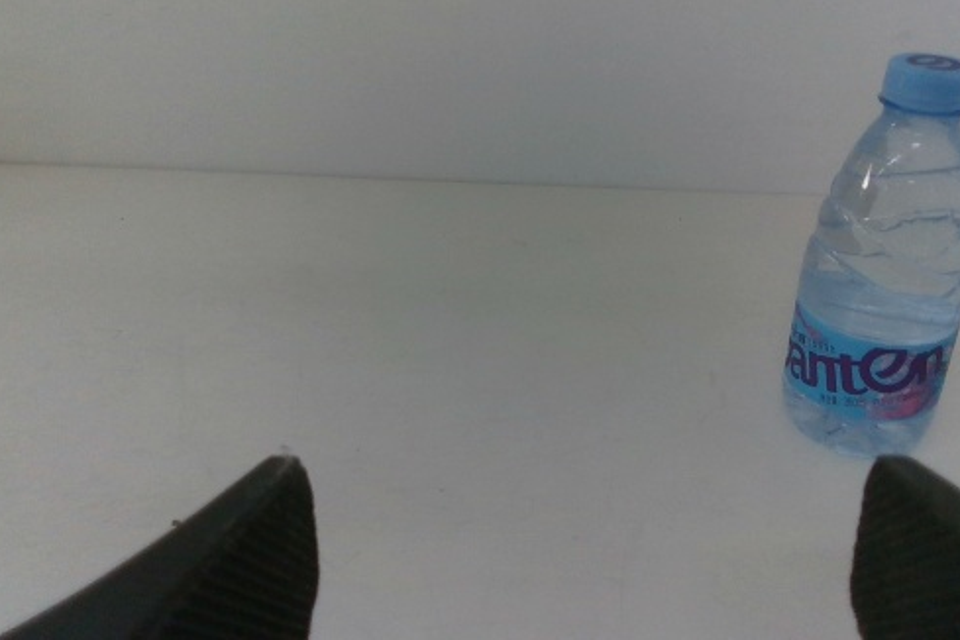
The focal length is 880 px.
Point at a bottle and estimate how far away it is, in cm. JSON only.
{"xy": [890, 250], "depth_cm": 34.5}
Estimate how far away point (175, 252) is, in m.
0.534
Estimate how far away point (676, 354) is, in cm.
45.0
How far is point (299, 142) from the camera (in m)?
0.637
